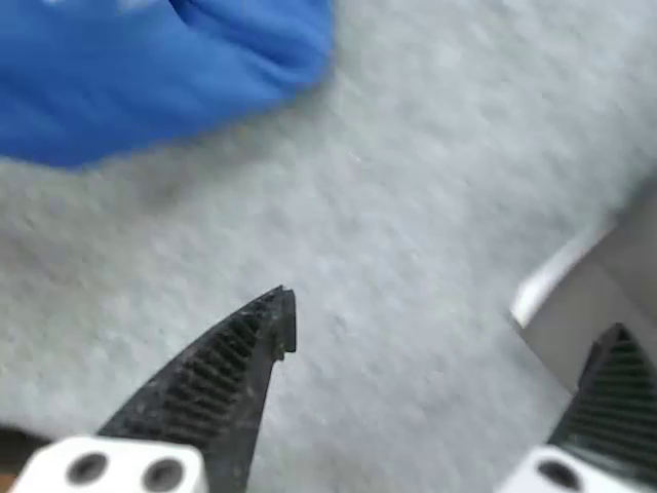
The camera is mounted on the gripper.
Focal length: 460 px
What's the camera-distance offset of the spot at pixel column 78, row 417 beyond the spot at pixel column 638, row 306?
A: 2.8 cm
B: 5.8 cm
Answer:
B
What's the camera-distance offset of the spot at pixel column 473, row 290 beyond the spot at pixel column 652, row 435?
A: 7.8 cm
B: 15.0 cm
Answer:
B
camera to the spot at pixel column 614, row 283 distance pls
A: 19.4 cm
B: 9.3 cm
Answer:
A
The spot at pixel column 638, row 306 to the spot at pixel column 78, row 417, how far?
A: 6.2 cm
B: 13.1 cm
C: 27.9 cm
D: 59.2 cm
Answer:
C
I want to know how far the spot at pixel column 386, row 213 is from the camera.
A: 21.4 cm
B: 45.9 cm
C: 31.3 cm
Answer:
A
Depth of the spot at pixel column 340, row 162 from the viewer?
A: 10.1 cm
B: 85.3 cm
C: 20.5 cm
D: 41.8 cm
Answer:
C
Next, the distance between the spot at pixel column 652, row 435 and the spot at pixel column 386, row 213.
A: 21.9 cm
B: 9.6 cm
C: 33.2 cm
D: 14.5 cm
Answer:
D
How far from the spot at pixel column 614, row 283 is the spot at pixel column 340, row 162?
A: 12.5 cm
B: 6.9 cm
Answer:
A
